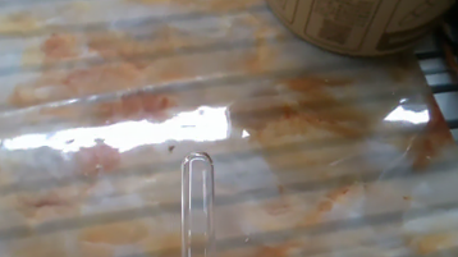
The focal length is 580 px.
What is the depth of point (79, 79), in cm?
54.1
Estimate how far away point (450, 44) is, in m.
0.576
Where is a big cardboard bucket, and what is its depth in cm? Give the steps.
Position in the image: (361, 7)
Opposite edges: (271, 8), (448, 8)
Size in the image = 448 - 271 = 177 px
Real size ≈ 16.3 cm
Depth = focal length · real size / size in the image = 580 · 16.3 / 177 = 53.4 cm
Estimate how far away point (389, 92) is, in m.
0.556
